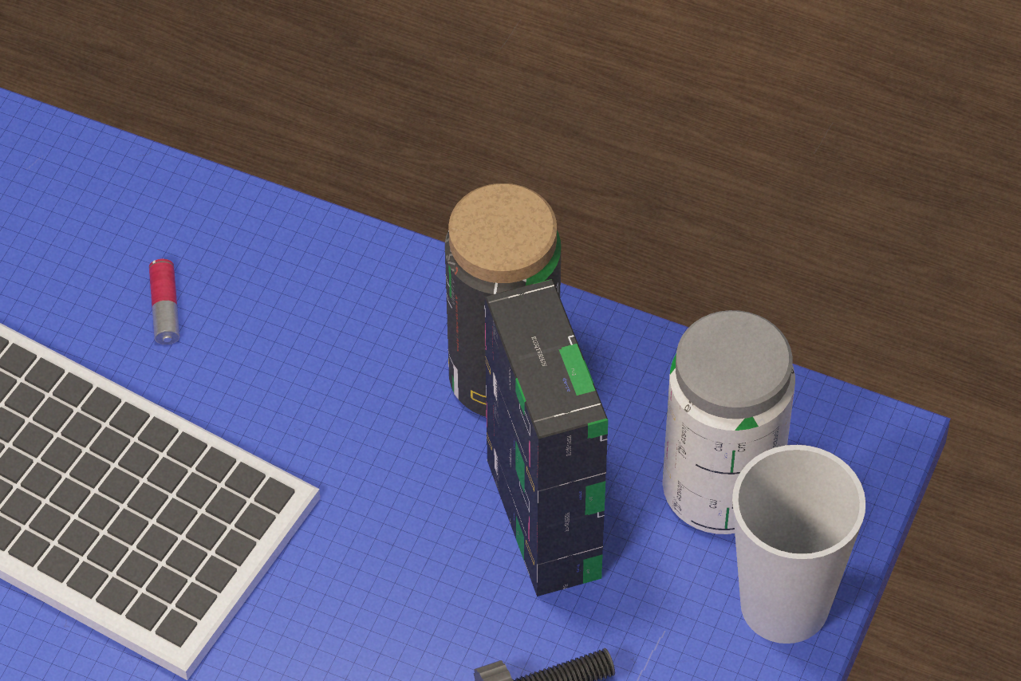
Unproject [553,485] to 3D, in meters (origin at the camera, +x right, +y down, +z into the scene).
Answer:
(0.022, 0.074, 1.691)

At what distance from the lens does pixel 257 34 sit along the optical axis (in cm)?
286.1

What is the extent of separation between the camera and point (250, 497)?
180.1 centimetres

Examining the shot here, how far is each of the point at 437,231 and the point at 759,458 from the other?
106.8cm

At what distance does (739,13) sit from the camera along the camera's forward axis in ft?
9.425

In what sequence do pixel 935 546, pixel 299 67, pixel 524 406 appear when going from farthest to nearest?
pixel 299 67 > pixel 935 546 > pixel 524 406

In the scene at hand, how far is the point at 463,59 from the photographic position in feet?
9.336

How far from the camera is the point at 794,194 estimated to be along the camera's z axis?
9.075 ft

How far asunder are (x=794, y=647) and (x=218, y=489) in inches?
12.68

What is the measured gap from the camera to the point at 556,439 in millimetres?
1655

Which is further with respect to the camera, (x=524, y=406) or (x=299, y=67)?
(x=299, y=67)

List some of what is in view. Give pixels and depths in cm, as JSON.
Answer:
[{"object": "battery", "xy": [163, 301], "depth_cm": 187.3}, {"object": "cup", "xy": [794, 520], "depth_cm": 175.5}]

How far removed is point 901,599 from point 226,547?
89.9cm

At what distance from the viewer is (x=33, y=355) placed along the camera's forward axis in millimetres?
1850

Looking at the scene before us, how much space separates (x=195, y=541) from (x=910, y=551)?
92.7 cm

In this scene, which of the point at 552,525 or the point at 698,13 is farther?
the point at 698,13

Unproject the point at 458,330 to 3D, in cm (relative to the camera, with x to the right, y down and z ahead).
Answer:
(-2.8, -0.5, 178.6)

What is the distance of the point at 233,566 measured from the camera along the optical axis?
1.774 meters
